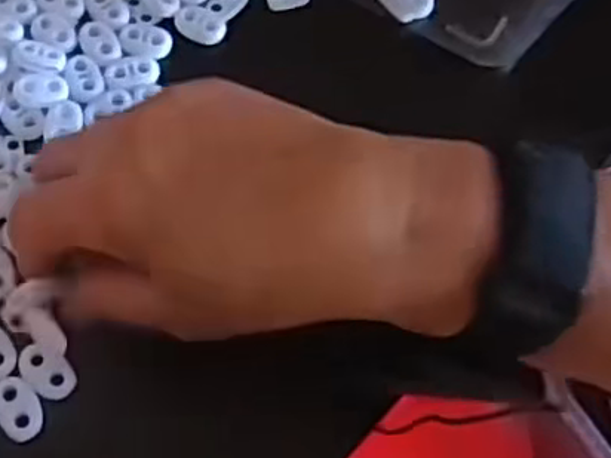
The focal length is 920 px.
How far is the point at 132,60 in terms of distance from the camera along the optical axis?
37.6 centimetres

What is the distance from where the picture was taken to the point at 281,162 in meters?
0.273

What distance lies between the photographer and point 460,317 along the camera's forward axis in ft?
0.899

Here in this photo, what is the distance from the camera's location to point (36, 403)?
1.040ft

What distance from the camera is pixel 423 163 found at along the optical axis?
0.279 m

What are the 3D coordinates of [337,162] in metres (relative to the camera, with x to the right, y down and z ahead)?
(0.008, -0.020, 0.276)

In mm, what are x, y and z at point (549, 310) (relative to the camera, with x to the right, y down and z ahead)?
(65, 21, 276)

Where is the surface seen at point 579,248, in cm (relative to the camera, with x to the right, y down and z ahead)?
(7.2, 0.4, 27.4)

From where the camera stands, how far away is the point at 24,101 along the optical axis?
1.170 ft

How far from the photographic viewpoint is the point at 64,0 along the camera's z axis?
38.1cm

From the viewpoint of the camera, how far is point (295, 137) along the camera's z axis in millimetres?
280

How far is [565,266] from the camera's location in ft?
0.899
